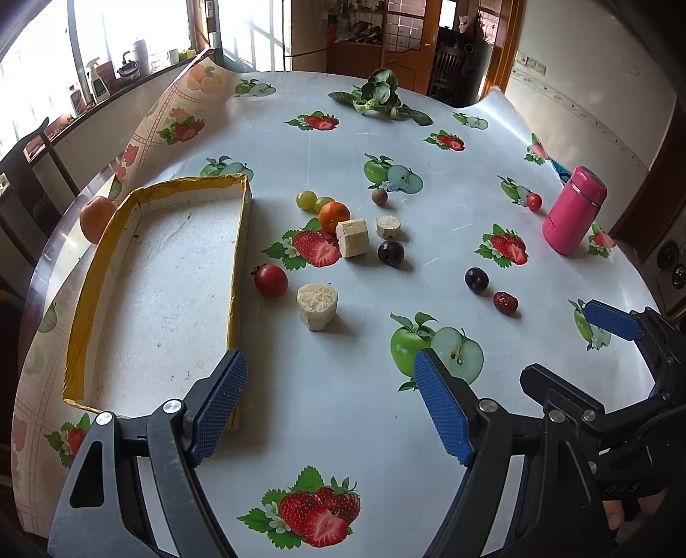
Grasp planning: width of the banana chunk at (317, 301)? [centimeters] About 3.2 centimeters.
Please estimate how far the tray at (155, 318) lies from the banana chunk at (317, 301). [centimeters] About 17.6 centimeters.
